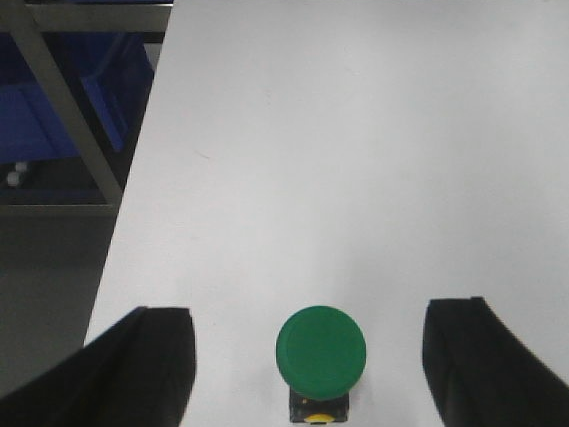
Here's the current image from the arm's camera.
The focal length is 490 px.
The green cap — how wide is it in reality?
3.8 cm
